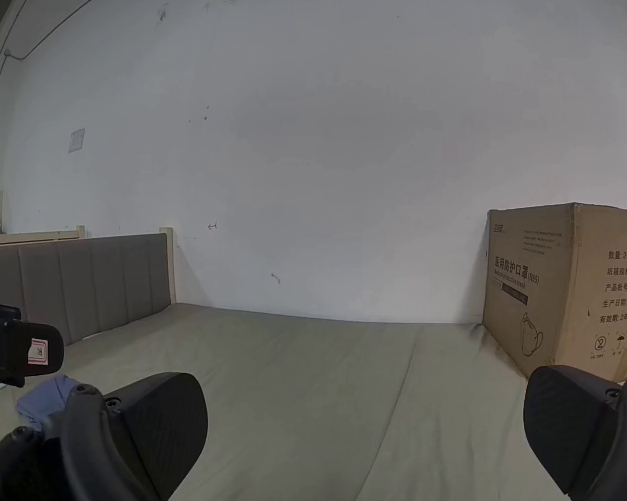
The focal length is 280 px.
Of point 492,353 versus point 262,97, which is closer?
point 492,353

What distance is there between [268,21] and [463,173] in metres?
1.255

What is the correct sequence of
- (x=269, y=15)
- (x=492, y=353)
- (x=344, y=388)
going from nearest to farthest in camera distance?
(x=344, y=388)
(x=492, y=353)
(x=269, y=15)

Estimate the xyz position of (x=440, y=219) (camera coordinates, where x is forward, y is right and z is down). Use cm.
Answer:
(108.9, 52.3, -12.6)

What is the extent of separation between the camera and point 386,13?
104.1 cm

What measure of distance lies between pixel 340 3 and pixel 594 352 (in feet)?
5.785

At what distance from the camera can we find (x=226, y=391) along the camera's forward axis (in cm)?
64.6

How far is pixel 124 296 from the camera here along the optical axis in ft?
3.422

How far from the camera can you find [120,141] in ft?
4.722

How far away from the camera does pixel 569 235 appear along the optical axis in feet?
1.536

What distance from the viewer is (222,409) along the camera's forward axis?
0.569 metres

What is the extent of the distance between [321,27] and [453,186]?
3.291 feet

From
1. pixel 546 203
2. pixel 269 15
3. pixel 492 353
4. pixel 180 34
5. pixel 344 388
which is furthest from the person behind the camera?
pixel 180 34

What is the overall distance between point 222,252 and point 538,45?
1916 millimetres

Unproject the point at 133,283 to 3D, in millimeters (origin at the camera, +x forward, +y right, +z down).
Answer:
(1103, -796, 147)

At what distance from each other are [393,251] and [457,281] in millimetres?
312

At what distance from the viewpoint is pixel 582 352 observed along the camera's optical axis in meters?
0.456

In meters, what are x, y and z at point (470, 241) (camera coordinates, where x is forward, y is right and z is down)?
(1.067, 0.655, -0.035)

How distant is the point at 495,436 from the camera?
41.0 centimetres

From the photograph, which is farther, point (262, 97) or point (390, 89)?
point (262, 97)

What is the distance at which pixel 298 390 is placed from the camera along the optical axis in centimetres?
66.6

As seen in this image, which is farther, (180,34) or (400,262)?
(180,34)

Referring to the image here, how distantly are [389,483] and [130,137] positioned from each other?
191.9 cm
